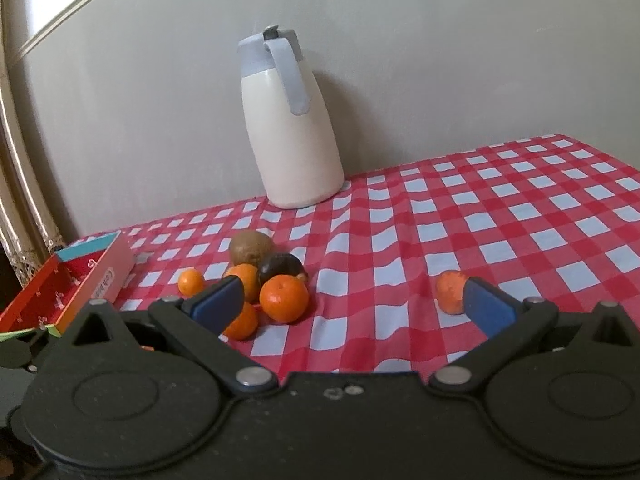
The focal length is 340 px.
1. To get the jug to the kiwi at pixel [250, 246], which way does it have to go in the frame: down or up?
Down
2. Is the jug too wide for gripper fingers that max out at 20 cm? Yes or no?
No
